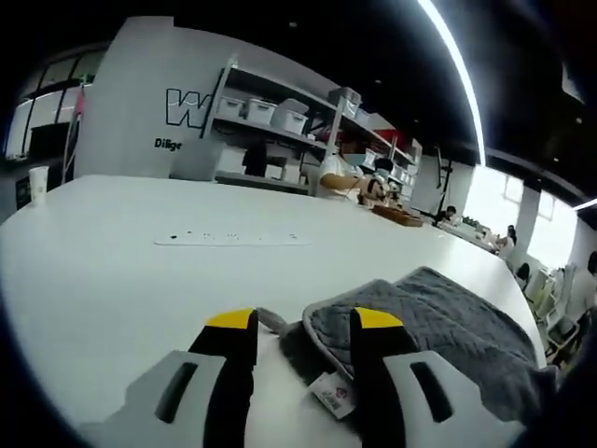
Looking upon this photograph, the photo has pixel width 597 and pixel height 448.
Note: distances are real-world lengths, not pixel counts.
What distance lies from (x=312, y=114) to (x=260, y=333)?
2.96 m

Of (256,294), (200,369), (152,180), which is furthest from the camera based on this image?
(152,180)

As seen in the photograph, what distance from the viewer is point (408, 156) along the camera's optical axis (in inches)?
149.81

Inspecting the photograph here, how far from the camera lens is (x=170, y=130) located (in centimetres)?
176.5

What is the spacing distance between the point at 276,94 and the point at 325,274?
2.54m

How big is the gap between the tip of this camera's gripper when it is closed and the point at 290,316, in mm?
64

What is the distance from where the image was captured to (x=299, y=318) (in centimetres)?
17.5

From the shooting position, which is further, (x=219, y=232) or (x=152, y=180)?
(x=152, y=180)

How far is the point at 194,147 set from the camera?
1.58m

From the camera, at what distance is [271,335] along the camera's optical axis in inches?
5.66

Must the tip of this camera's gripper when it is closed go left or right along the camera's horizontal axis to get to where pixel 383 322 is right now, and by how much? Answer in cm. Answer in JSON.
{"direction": "right", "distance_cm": 4.7}

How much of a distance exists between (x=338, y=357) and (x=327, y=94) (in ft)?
10.45

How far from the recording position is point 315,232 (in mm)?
466

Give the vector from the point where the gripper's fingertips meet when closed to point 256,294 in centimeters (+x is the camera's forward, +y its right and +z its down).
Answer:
(7.2, -4.5, 2.4)

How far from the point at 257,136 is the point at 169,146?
1.14 metres

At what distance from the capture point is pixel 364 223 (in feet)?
2.45

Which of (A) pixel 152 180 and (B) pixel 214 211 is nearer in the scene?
(B) pixel 214 211

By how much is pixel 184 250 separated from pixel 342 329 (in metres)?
0.22

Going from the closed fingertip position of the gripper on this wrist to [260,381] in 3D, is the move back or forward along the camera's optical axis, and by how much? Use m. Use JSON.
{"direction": "back", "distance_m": 0.025}

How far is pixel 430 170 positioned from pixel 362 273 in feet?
18.94

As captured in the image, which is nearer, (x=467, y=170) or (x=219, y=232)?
(x=219, y=232)

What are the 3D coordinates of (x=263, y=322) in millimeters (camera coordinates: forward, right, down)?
(156, -34, 86)

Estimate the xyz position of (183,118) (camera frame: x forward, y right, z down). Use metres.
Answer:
(1.799, -1.418, -1.269)

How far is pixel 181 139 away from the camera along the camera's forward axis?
6.191 feet

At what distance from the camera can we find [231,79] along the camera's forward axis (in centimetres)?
176.3

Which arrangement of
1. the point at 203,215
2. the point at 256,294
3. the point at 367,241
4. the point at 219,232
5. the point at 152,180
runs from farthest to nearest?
the point at 152,180 → the point at 367,241 → the point at 203,215 → the point at 219,232 → the point at 256,294

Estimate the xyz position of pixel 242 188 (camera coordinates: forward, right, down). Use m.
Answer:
(0.860, -0.267, -0.164)
